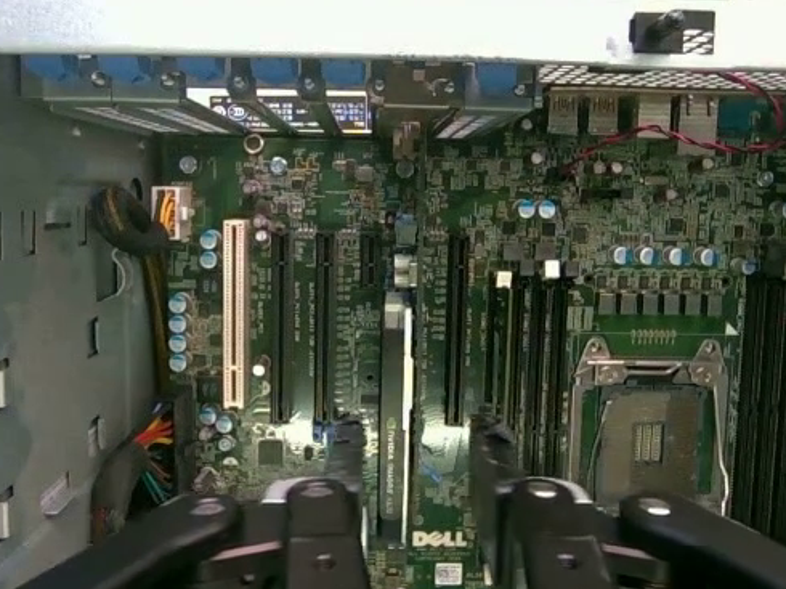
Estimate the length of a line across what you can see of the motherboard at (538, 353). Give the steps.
Physical size ≈ 27.9 cm
Opposite edges: (171, 367), (763, 346)
Apparent size = √((763 - 171)² + (367 - 346)²) = 592 px
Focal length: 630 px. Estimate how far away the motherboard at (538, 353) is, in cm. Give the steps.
Depth = focal length · physical size / apparent size = 630 · 27.9 / 592 = 29.7 cm
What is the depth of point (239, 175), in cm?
29.1
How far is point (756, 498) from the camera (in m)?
0.307
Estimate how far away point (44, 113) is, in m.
0.197
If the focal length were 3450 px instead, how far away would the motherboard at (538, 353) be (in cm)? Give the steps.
Depth = focal length · physical size / apparent size = 3450 · 27.9 / 592 = 162.6 cm
